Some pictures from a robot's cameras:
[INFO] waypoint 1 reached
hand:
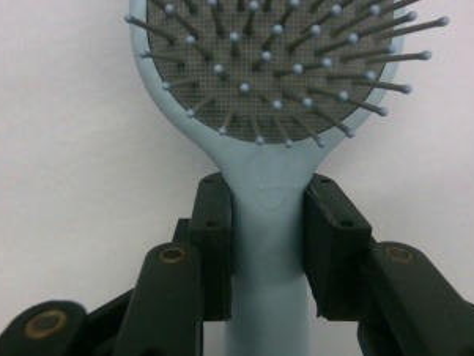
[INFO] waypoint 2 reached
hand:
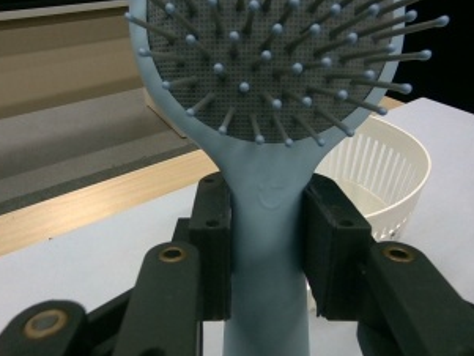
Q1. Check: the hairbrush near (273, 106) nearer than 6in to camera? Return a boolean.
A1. True

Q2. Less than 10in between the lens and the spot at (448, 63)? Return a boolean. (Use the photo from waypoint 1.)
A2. True

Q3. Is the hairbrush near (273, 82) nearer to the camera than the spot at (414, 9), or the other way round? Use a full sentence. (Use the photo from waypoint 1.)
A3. Between the spot at (414, 9) and the hairbrush near (273, 82), the one closer to the camera is the hairbrush near (273, 82).

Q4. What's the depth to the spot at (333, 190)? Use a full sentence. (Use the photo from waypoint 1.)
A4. The spot at (333, 190) has a depth from the camera of 3.6in.

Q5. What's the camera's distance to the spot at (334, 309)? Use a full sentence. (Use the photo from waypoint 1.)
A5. The range from the camera to the spot at (334, 309) is 3.1in.

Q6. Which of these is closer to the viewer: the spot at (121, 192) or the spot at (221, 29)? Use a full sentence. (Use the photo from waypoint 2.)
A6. From the camera's viewpoint, the closer of the spot at (121, 192) and the spot at (221, 29) is the spot at (221, 29).

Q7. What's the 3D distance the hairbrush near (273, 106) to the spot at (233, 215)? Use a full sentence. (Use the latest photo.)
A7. Going straight from the hairbrush near (273, 106) to the spot at (233, 215) covers 1.2in.

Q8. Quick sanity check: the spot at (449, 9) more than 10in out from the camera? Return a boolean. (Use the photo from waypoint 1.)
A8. False

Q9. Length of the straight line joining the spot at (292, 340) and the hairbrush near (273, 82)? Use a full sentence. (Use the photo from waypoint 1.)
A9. The spot at (292, 340) and the hairbrush near (273, 82) sit about 2.6in from each other.

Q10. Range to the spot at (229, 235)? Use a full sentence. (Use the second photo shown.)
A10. The camera is separated from the spot at (229, 235) by 3.0in.

